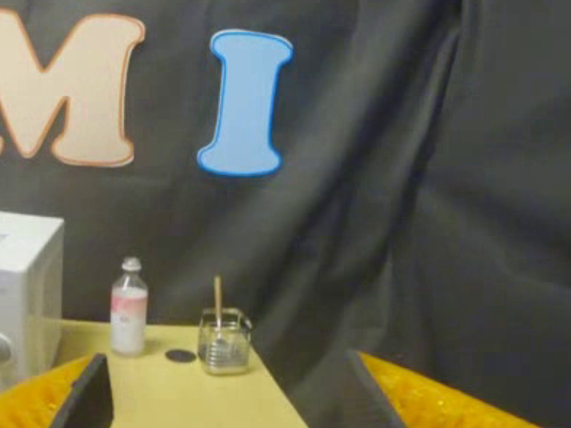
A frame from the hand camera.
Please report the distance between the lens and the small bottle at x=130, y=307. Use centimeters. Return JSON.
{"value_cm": 73.5}
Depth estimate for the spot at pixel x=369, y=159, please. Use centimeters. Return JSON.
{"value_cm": 94.6}
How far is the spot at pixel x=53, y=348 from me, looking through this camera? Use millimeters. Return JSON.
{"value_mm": 661}
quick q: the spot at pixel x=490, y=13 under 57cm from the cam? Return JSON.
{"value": false}
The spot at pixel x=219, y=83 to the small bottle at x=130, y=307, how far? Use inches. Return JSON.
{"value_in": 18.9}
